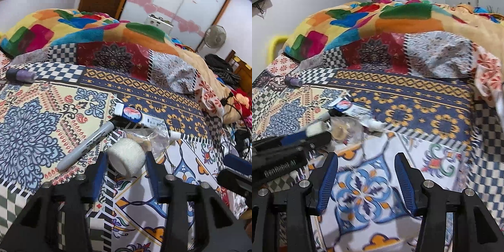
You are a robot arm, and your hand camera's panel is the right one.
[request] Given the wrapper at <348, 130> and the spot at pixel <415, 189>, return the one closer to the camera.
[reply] The spot at pixel <415, 189>
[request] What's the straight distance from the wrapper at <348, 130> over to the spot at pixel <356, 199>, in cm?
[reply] Approximately 10.3 centimeters
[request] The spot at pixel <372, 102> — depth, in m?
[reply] Approximately 0.241 meters
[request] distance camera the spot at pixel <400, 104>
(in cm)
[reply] Approximately 22.7 centimeters
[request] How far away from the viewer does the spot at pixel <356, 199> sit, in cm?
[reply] Approximately 16.0 centimeters
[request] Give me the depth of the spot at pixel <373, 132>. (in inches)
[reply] Approximately 8.2 inches
